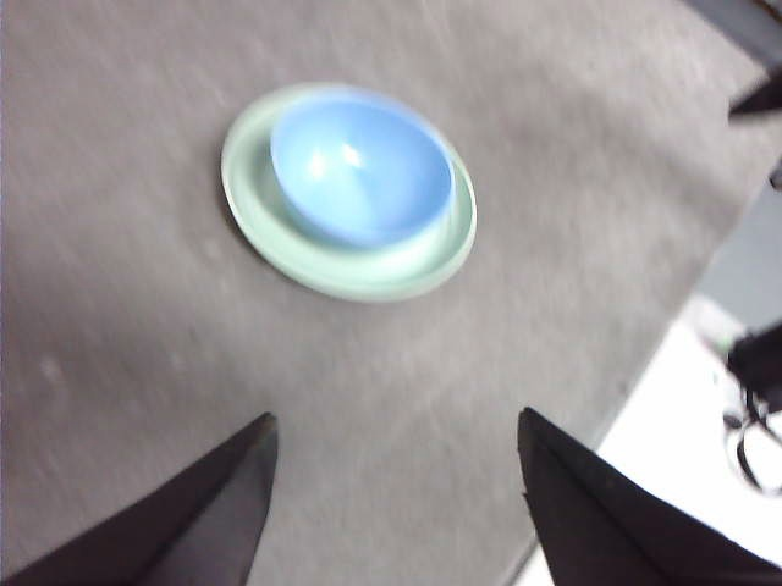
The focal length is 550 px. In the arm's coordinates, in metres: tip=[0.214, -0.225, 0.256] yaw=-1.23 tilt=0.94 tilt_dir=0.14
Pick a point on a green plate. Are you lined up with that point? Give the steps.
Green plate: at (406, 269)
Where the gripper would land if lowered vertically: (291, 559)
Gap right in the picture ≈ 0.066 m
Gap up in the picture ≈ 0.205 m
Picture right, in the arm's axes = (cos(yaw), sin(yaw)) = (cos(-1.23), sin(-1.23)) = (0.334, -0.942)
Picture up, in the arm's axes = (-sin(yaw), cos(yaw)) = (0.942, 0.334)
Move = gap right × picture right + gap up × picture up = 0.066 × (0.334, -0.942) + 0.205 × (0.942, 0.334) = (0.215, 0.006) m
New position = tip + move = (0.214, -0.225) + (0.215, 0.006) = (0.429, -0.219) m
Distance to move = √(0.215² + 0.006²) = 0.215 m
Lined up (within 0.02 m)? 0.215 ≥ 0.02, so no
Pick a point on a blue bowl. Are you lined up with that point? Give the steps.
Blue bowl: at (364, 171)
Where the gripper would land if lowered vertically: (291, 559)
Gap right in the picture ≈ 0.029 m
Gap up in the picture ≈ 0.290 m
Picture right, in the arm's axes = (cos(yaw), sin(yaw)) = (cos(-1.23), sin(-1.23)) = (0.334, -0.942)
Picture up, in the arm's axes = (-sin(yaw), cos(yaw)) = (0.942, 0.334)
Move = gap right × picture right + gap up × picture up = 0.029 × (0.334, -0.942) + 0.290 × (0.942, 0.334) = (0.283, 0.070) m
New position = tip + move = (0.214, -0.225) + (0.283, 0.070) = (0.497, -0.155) m
Distance to move = √(0.283² + 0.070²) = 0.292 m
Lined up (within 0.02 m)? 0.292 ≥ 0.02, so no
